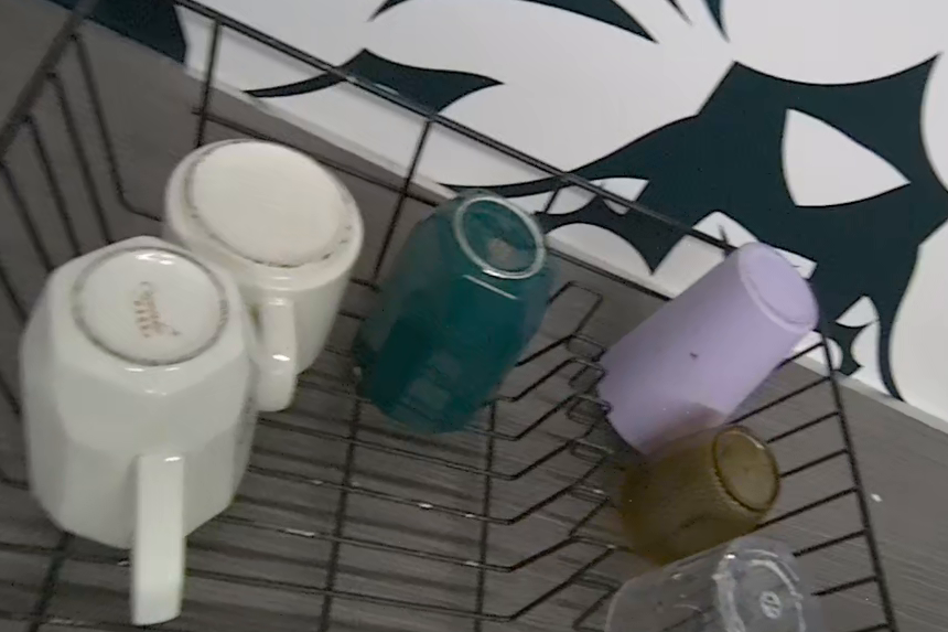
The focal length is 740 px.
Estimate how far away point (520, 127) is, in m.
0.547
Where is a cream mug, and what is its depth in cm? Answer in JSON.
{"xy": [261, 238], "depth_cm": 31.4}
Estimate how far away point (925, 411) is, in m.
0.787
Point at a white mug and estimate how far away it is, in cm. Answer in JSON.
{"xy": [135, 397], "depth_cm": 23.4}
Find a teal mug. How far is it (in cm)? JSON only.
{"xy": [452, 316], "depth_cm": 34.4}
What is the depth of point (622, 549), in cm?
44.1
